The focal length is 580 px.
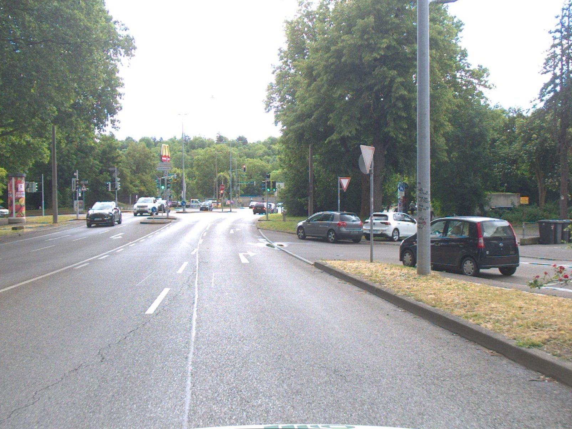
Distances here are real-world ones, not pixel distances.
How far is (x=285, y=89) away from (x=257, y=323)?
4226cm

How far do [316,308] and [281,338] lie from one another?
248 cm

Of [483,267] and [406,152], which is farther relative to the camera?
[406,152]

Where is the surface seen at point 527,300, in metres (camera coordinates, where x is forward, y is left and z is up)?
(9.44, -3.93, -1.34)

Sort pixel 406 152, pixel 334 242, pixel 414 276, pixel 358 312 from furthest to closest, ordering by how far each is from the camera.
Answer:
pixel 406 152 → pixel 334 242 → pixel 414 276 → pixel 358 312

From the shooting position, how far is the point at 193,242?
86.3 feet

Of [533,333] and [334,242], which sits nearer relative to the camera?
[533,333]

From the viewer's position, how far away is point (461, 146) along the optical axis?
49.5 m

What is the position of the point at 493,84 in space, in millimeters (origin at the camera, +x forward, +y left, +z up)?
(50413, -18023, 10762)

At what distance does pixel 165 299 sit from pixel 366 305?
142 inches

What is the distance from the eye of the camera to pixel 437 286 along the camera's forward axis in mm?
11099

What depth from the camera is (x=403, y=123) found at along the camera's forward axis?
32648 millimetres

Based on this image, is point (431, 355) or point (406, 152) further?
point (406, 152)

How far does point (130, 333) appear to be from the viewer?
7.49m

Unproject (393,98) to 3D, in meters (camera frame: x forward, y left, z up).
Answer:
(32.28, -6.03, 6.18)

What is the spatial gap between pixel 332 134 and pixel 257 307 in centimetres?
2527

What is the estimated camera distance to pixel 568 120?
40089 millimetres

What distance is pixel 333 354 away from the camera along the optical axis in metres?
6.55

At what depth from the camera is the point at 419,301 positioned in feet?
31.4

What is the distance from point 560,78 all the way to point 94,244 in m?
32.5

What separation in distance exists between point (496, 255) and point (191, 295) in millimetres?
7877

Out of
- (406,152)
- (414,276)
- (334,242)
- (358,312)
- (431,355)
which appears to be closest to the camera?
(431,355)

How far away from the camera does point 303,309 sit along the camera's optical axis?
966cm
